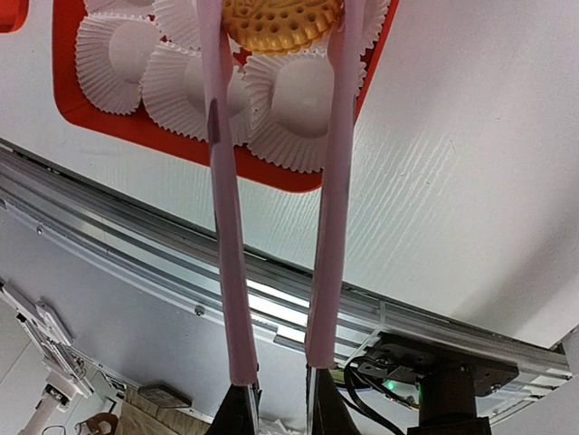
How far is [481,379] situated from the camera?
287 millimetres

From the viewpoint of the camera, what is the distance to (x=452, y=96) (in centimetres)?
15.7

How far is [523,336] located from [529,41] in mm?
295

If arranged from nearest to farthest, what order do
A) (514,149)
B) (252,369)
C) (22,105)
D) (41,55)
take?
(252,369)
(514,149)
(41,55)
(22,105)

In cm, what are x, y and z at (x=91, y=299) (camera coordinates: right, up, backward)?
(-28.0, -11.9, -38.6)

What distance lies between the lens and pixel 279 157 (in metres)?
0.175

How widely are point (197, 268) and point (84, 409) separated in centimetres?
307.4

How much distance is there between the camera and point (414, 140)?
0.179 metres

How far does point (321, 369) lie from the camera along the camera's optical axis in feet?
0.267

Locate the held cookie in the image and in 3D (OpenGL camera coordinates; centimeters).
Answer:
(281, 22), at (0.0, 7.0, -9.7)

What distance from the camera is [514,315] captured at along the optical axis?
0.792 feet

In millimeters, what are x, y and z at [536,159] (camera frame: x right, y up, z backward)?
(172, 40, -159)

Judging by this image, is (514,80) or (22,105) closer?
(514,80)

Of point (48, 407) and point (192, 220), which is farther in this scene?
point (48, 407)

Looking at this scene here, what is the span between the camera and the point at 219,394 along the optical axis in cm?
46.2

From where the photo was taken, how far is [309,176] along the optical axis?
0.541 feet

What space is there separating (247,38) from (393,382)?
37.6 cm

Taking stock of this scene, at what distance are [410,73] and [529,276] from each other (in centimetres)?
20.5
